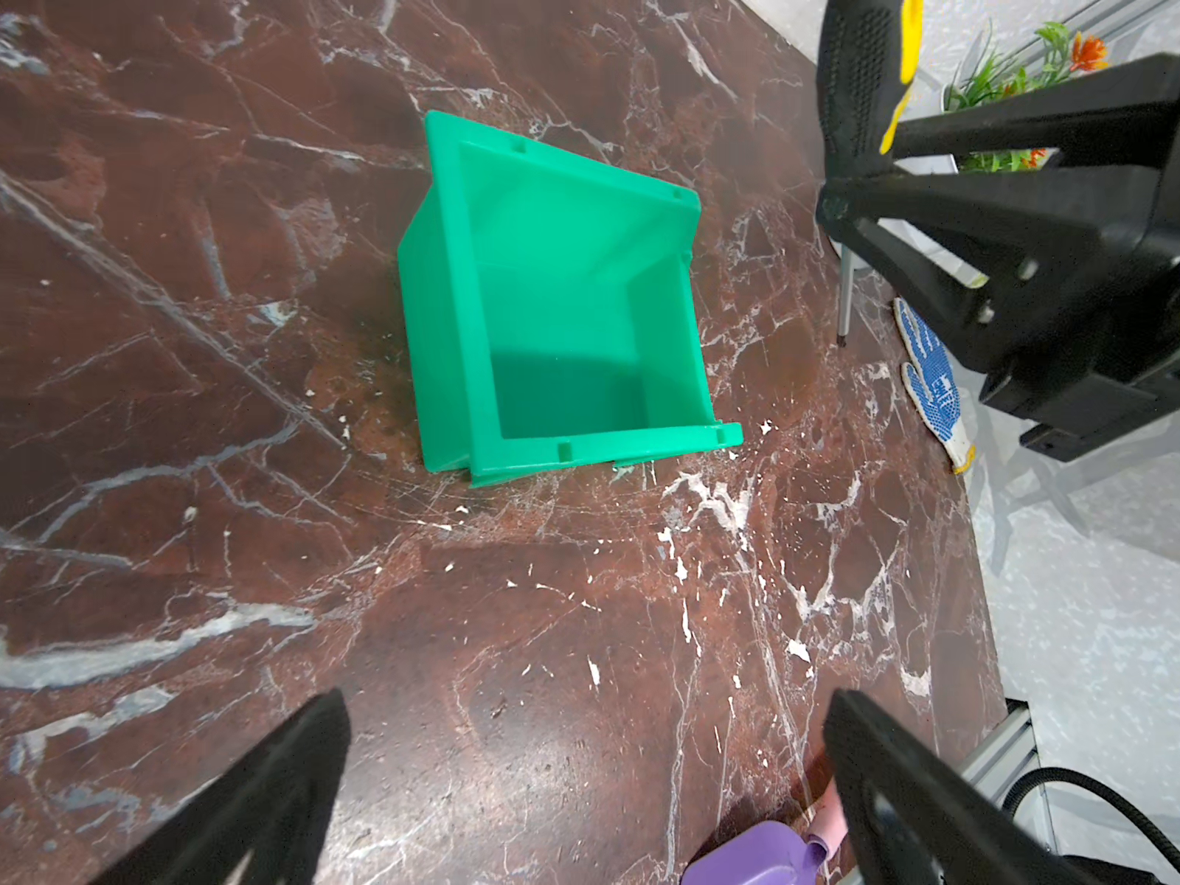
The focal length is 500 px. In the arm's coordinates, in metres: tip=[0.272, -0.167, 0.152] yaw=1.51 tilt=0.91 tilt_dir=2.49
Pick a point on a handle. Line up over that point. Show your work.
Handle: pixel (871, 38)
Spot straight below the gripper: (380, 647)
Gap right in the image ≈ 0.055 m
Gap up in the image ≈ 0.148 m
Image right, in the arm's axes = (cos(yaw), sin(yaw)) = (cos(1.51), sin(1.51)) = (0.061, 0.998)
Image up, in the arm's axes = (-sin(yaw), cos(yaw)) = (-0.998, 0.061)
Move = gap right · image right + gap up · image up = 0.055 · (0.061, 0.998) + 0.148 · (-0.998, 0.061) = (-0.144, 0.064) m
Goal = tip + move = (0.272, -0.167) + (-0.144, 0.064) = (0.128, -0.103) m
Distance to move = √((-0.144)² + 0.064²) = 0.158 m
Already lined up (within 0.02 m)? 0.158 ≥ 0.02, so no
